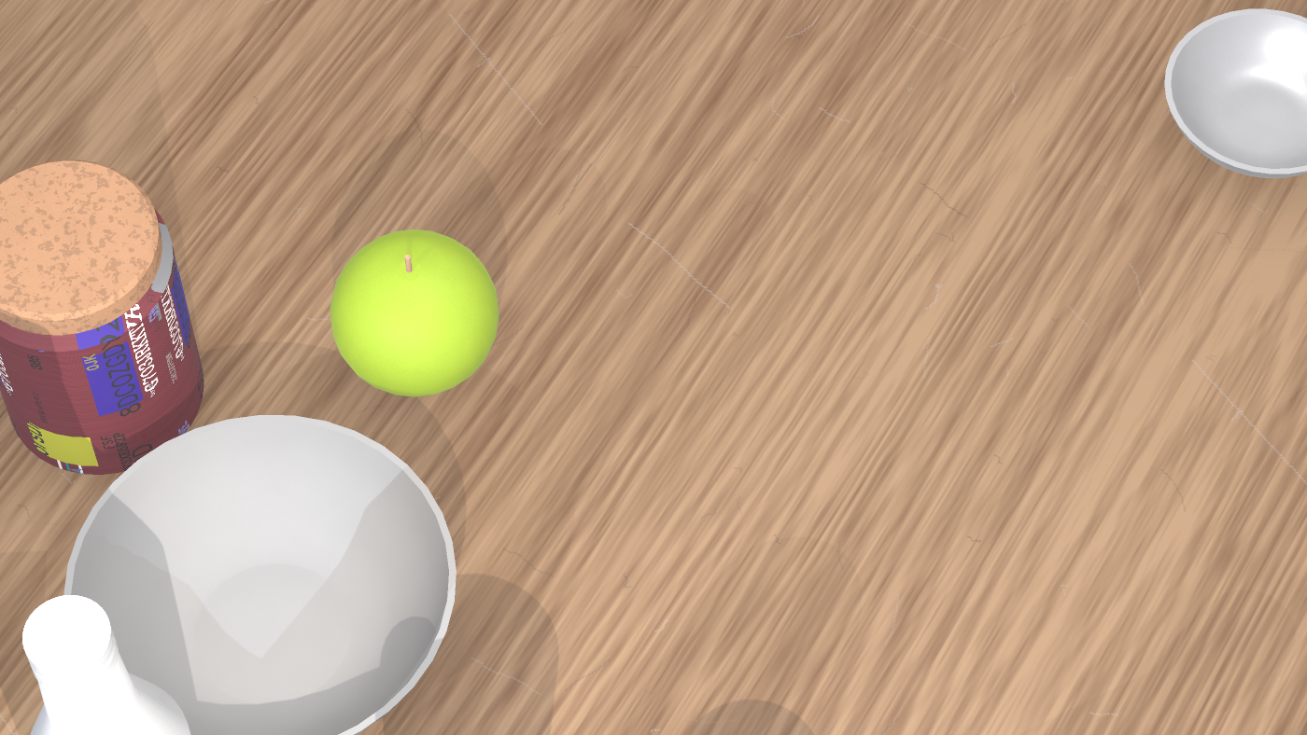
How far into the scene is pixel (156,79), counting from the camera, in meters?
1.46m
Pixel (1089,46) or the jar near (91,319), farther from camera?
pixel (1089,46)
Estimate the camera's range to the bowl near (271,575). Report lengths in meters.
1.32m
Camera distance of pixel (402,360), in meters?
1.32m
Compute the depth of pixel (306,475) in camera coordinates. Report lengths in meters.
1.32m
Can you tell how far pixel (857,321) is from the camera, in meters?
1.39m
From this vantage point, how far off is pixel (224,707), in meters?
1.29m
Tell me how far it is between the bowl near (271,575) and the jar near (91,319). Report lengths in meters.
0.14m
